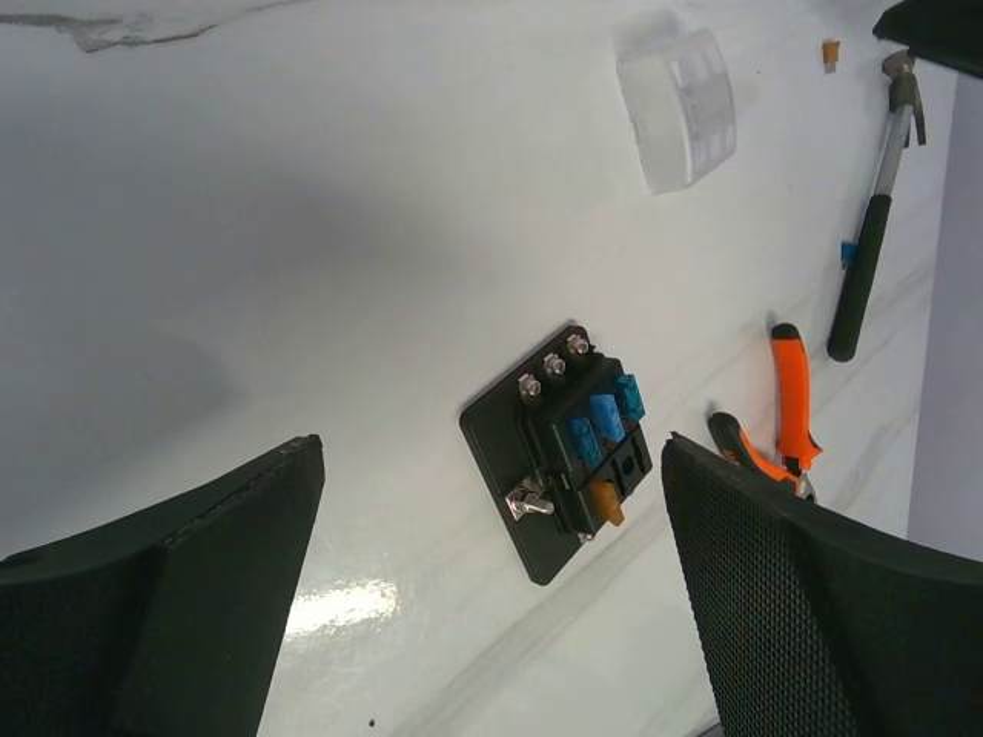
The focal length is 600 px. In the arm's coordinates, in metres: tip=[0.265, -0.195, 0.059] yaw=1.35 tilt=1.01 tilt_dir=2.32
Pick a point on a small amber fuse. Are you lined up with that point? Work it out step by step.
Small amber fuse: at (831, 46)
Going straight down, the gripper lands at: (358, 416)
Error right in the image ≈ 0.350 m
Error up in the image ≈ 0.206 m
Image right, in the arm's axes = (cos(yaw), sin(yaw)) = (cos(1.35), sin(1.35)) = (0.219, 0.976)
Image up, in the arm's axes = (-sin(yaw), cos(yaw)) = (-0.976, 0.219)
Move = error right × image right + error up × image up = 0.350 × (0.219, 0.976) + 0.206 × (-0.976, 0.219) = (-0.124, 0.387) m
Target = tip + move = (0.265, -0.195) + (-0.124, 0.387) = (0.141, 0.192) m
Distance to move = √((-0.124)² + 0.387²) = 0.406 m
Lined up (within 0.02 m)? 0.406 ≥ 0.02, so no
